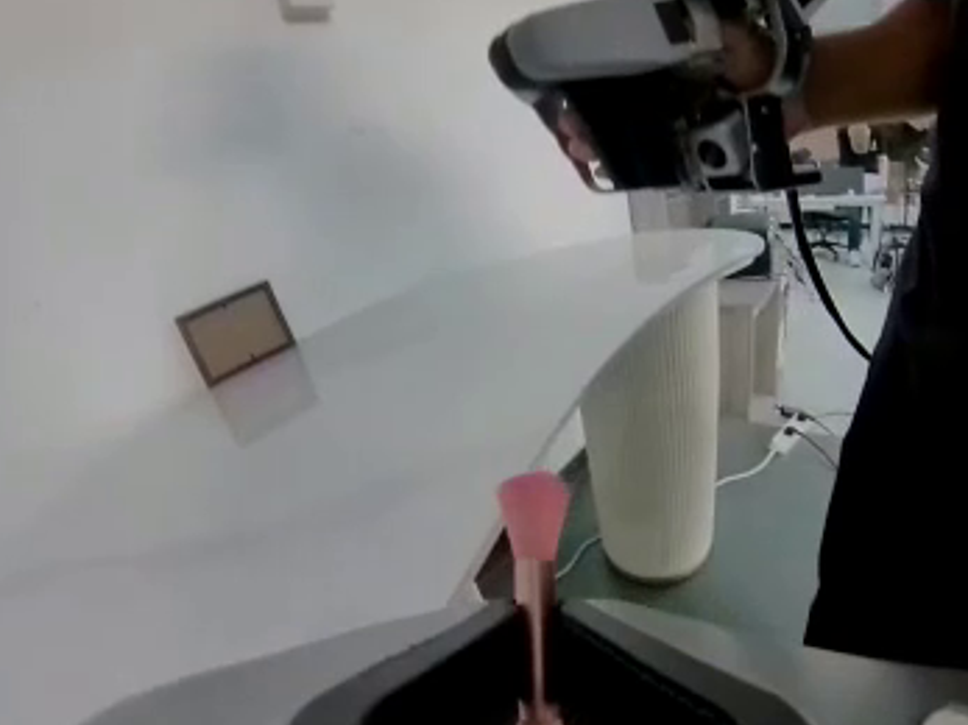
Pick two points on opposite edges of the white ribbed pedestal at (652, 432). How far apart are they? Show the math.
Actual span ≈ 23.3 cm
Edges: (587, 432), (715, 432)
Span in the image = 715 − 587 = 128 px
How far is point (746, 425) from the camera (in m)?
1.257
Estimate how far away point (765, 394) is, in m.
1.650
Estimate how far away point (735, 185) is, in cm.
20.2
